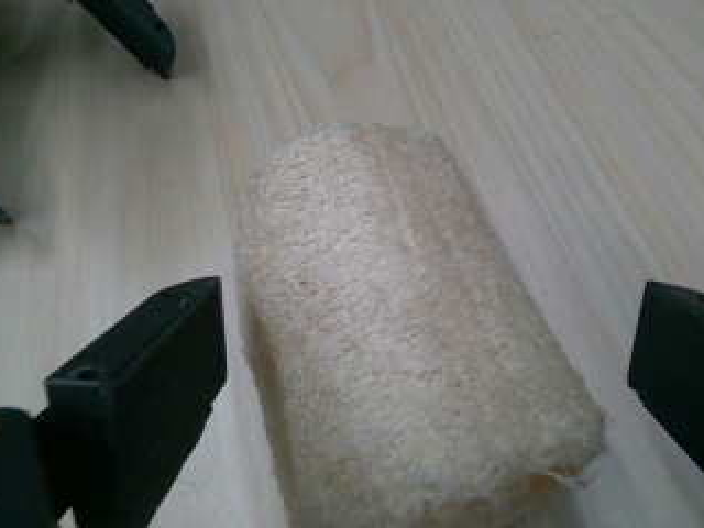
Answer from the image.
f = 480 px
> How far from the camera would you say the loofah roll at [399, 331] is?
Roughly 3.2 in.
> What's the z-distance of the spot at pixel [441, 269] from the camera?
Roughly 3.4 in.
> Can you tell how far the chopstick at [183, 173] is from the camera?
Chopstick not found.
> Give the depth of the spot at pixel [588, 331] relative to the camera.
Roughly 5.4 in.
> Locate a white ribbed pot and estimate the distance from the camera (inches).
Can't see any white ribbed pot.
